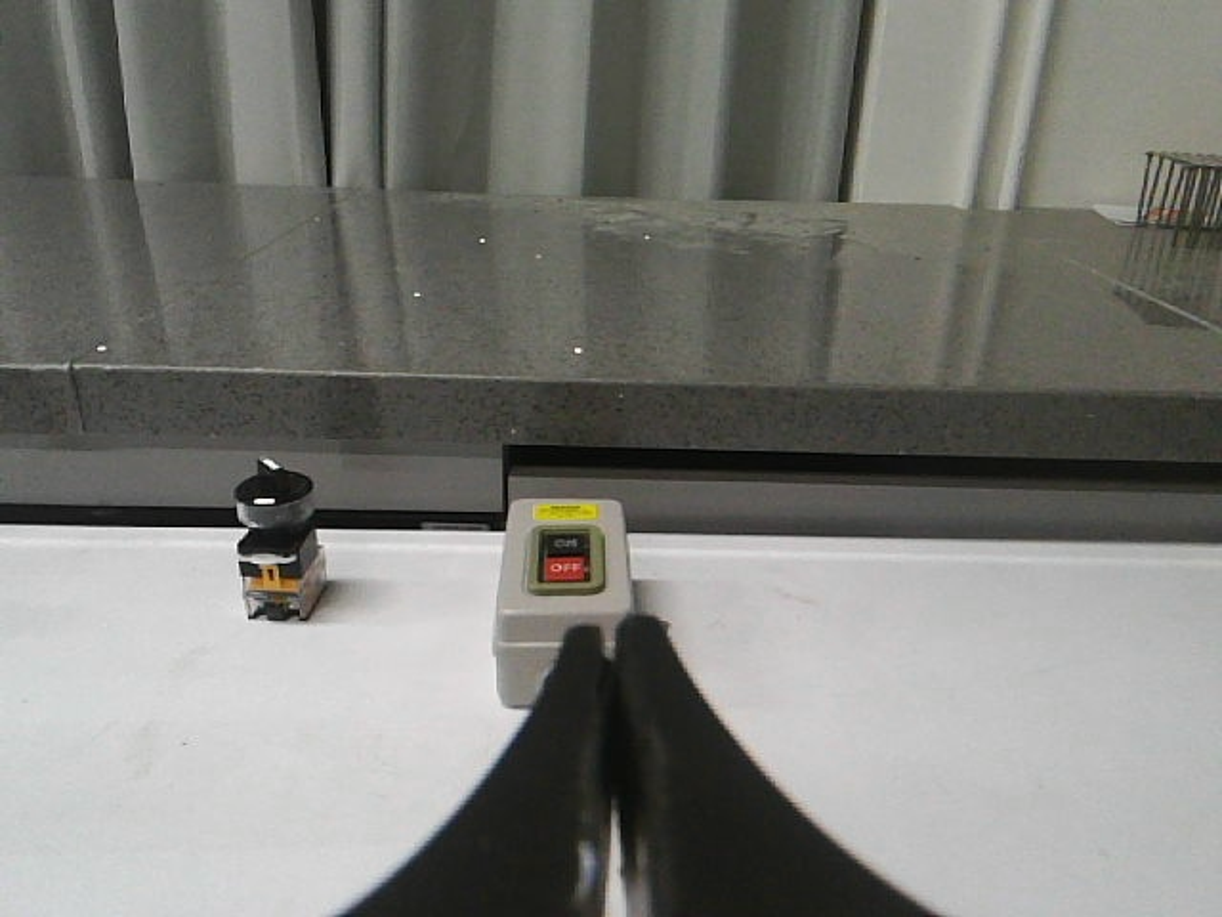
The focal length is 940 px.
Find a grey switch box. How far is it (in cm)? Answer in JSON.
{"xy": [560, 593], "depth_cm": 39.5}
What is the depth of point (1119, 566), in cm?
52.6
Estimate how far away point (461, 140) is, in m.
1.11
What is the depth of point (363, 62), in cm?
102.0
